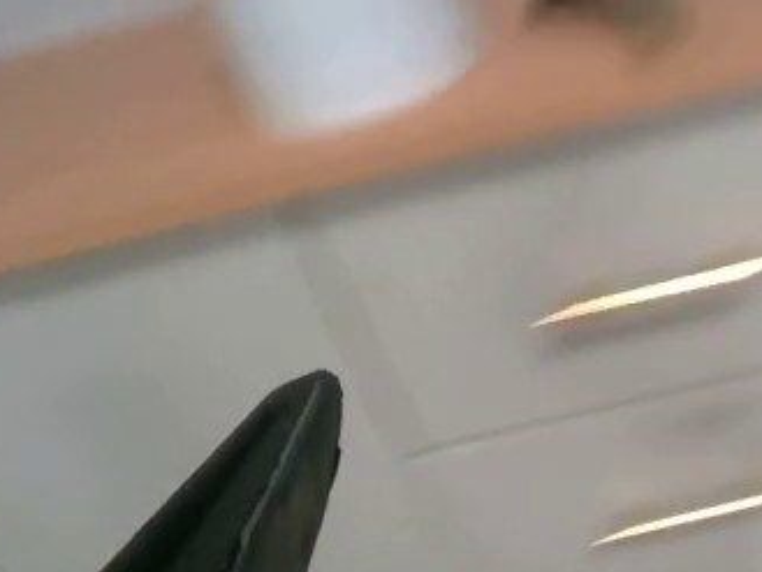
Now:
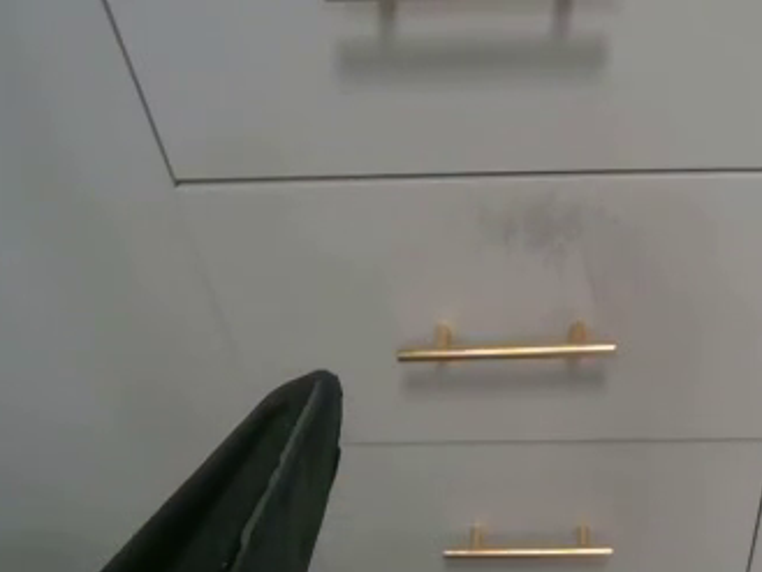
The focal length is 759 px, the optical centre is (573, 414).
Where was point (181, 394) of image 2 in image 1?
out of view
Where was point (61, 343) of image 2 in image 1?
out of view
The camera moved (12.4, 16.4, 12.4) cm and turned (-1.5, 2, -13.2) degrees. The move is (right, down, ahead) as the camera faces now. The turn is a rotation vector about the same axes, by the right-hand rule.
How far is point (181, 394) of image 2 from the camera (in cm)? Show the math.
Same point in image 1: out of view, so can't triangulate
Estimated depth ≈ 59.8 cm
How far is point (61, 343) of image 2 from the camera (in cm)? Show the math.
Same point in image 1: out of view, so can't triangulate
Estimated depth ≈ 56.5 cm
